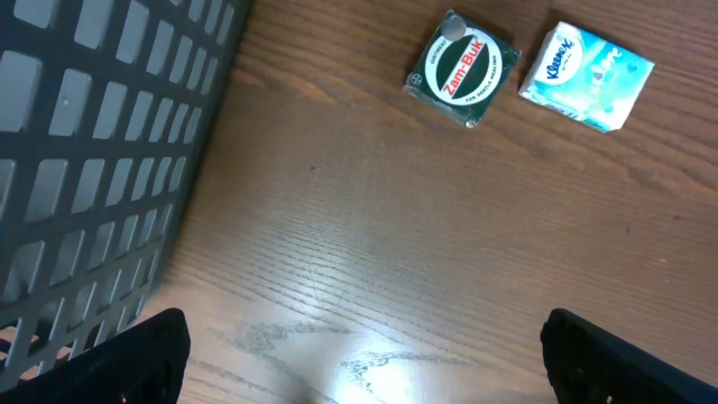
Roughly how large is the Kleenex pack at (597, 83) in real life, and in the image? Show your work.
Actual size ≈ 7.5 cm
Edges: (538, 56), (634, 100)
Size in pixels = √((634 - 538)² + (100 - 56)²) = 106 px
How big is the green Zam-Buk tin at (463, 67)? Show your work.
Actual size ≈ 6.3 cm
Edges: (439, 107), (486, 31)
Size in pixels = √((486 - 439)² + (107 - 31)²) = 89 px
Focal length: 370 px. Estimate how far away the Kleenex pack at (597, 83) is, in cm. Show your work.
Distance from the camera = focal length · actual size / size in pixels = 370 · 7.5 / 106 = 26.2 cm
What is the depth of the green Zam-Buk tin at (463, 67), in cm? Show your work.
Distance from the camera = focal length · actual size / size in pixels = 370 · 6.3 / 89 = 26.2 cm
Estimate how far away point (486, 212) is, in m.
0.300
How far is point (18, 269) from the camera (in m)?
0.146
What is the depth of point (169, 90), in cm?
20.5
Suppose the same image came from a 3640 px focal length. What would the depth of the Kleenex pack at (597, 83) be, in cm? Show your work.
Distance from the camera = focal length · actual size / size in pixels = 3640 · 7.5 / 106 = 257.5 cm
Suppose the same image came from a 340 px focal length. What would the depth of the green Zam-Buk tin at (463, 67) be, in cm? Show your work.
Distance from the camera = focal length · actual size / size in pixels = 340 · 6.3 / 89 = 24.1 cm
